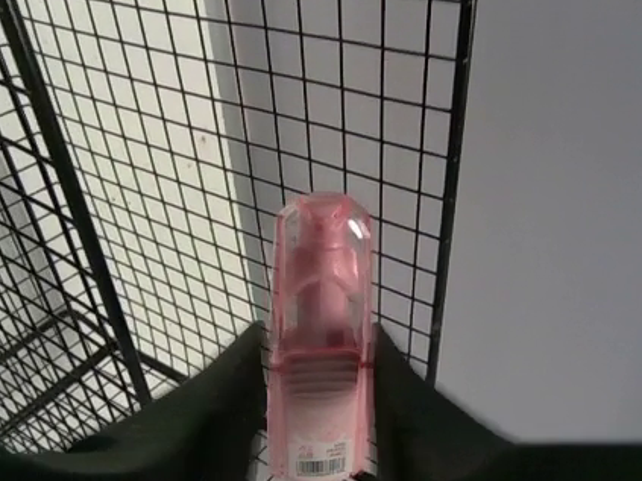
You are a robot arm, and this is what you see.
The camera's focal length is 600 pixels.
Measure the straight-line distance from the pink pastel highlighter at (324, 299) to the small white barcode label at (324, 465). In centimeters, please. Roughly is fine. Write numbers in words. four centimetres
So how far is the point at (195, 163) from the point at (354, 2) (centimeters)? Roughly is fine. Write numbers in words. fifteen centimetres
From where this photo was taken, how far away is the small white barcode label at (324, 465) (centimeters)? Roughly is fine. Write numbers in words. fourteen centimetres
The point at (354, 2) is how far from the camera (centimeters)? Roughly is fine. Write numbers in words. thirty-six centimetres
What is the distance between the camera and the point at (325, 393) (centimeters)? Roughly is fine. Write numbers in words. fourteen centimetres
Based on this photo, what's the distance between the point at (325, 393) and the point at (216, 257) (centimeters)? Roughly is fine. Write numbers in words. thirty-three centimetres
Say how far the point at (437, 175) is from the point at (504, 146). In centimeters, please. Roughly is fine. Write numbers in words. five centimetres
